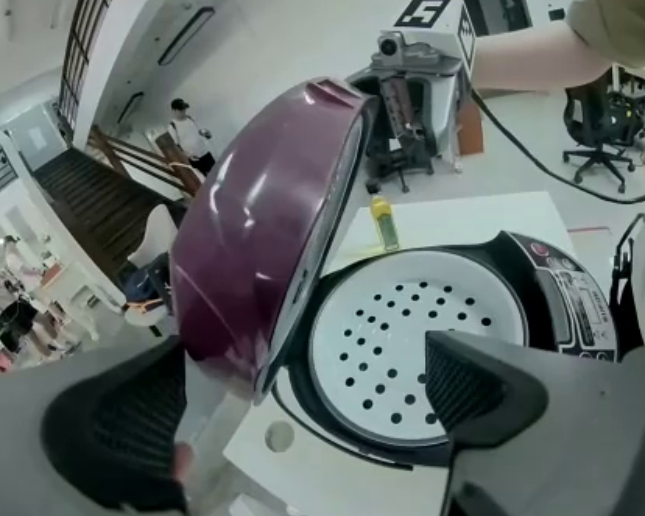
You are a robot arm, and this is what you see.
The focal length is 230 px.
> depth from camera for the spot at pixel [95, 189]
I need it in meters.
2.75 m
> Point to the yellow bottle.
[384, 220]
